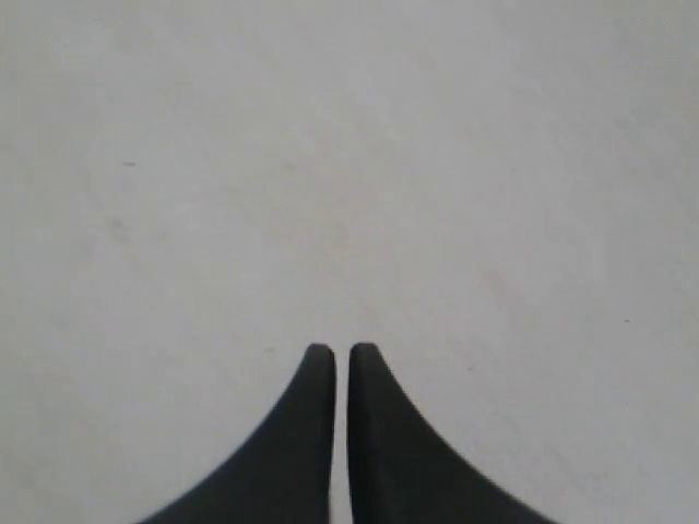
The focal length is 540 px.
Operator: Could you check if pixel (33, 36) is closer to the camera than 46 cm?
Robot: yes
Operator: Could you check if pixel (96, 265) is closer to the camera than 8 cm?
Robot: no
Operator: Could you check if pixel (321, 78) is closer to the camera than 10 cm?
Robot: no
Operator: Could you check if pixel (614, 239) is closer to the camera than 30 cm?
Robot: yes
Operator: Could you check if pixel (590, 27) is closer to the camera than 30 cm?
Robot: yes
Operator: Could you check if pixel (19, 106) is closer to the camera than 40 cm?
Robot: yes
